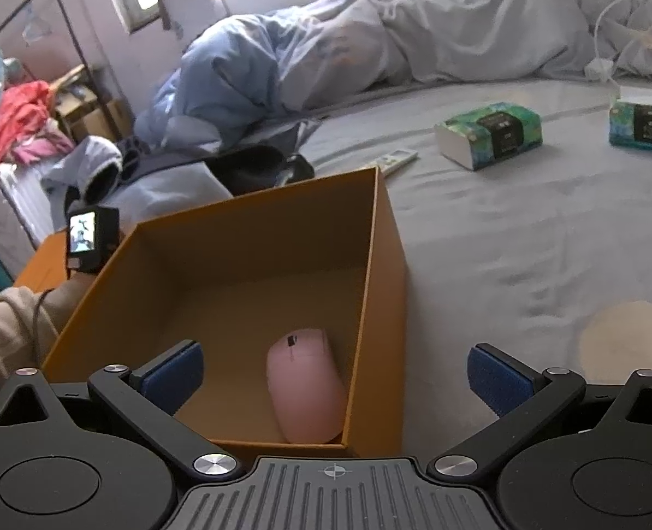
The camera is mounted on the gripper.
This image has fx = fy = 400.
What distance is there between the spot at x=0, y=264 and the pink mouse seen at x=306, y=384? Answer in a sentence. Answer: Between the spot at x=0, y=264 and the pink mouse seen at x=306, y=384, the distance is 1519mm.
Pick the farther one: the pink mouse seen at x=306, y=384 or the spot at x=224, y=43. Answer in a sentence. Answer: Of the pink mouse seen at x=306, y=384 and the spot at x=224, y=43, the one with the larger depth is the spot at x=224, y=43.
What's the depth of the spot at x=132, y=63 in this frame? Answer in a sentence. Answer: Relative to the camera, the spot at x=132, y=63 sits at a depth of 1378mm.
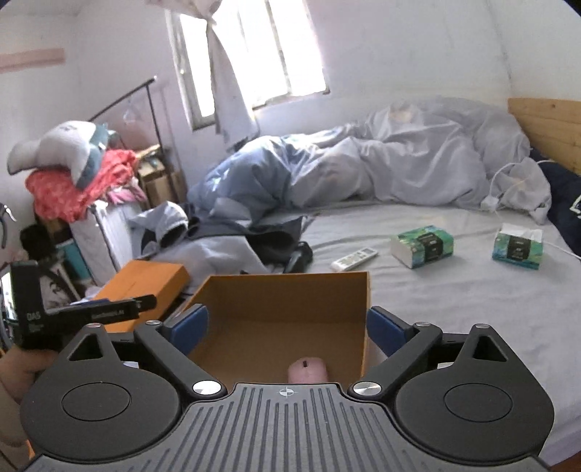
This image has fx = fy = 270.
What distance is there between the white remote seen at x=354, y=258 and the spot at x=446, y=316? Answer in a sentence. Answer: Between the white remote seen at x=354, y=258 and the spot at x=446, y=316, the distance is 259mm.
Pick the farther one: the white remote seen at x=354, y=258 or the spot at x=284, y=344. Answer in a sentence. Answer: Of the white remote seen at x=354, y=258 and the spot at x=284, y=344, the one with the larger depth is the white remote seen at x=354, y=258.
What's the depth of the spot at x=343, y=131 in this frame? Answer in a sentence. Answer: Relative to the camera, the spot at x=343, y=131 sits at a depth of 1178mm.
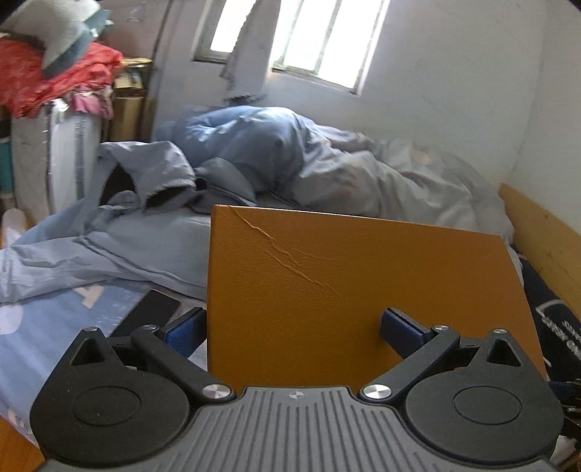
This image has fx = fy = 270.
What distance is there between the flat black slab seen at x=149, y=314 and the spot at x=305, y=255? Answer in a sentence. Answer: Between the flat black slab seen at x=149, y=314 and the spot at x=305, y=255, the distance is 328mm.
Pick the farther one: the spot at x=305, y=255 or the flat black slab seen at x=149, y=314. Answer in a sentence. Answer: Of the spot at x=305, y=255 and the flat black slab seen at x=149, y=314, the one with the larger depth is the flat black slab seen at x=149, y=314.
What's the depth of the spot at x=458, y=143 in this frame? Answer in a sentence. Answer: Relative to the camera, the spot at x=458, y=143 sits at a depth of 1178mm.
